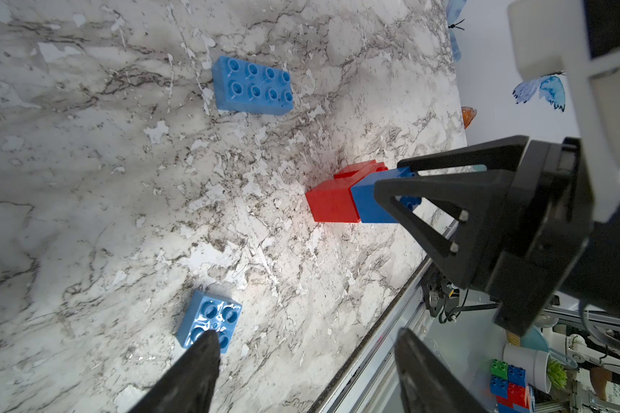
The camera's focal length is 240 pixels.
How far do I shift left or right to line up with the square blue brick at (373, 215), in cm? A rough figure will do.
5 cm to the right

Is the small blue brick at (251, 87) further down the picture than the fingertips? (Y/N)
N

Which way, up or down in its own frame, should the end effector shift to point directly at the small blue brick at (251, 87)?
up

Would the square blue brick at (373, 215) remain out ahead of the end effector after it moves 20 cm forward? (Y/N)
N

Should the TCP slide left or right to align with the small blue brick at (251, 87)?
left

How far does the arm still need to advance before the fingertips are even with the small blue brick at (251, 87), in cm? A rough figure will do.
14 cm

